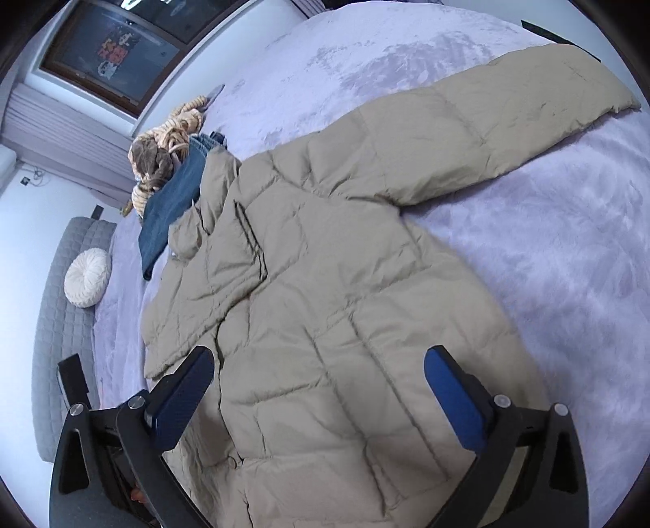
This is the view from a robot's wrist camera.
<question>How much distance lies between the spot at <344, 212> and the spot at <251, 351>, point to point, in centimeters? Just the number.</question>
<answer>16</answer>
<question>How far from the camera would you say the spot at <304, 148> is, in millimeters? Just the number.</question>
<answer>284</answer>
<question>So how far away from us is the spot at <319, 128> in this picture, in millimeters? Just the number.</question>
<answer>316</answer>
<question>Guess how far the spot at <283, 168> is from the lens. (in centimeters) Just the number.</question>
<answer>29</answer>
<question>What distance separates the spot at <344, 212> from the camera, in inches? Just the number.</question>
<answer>9</answer>
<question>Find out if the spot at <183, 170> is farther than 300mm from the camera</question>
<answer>Yep.</answer>
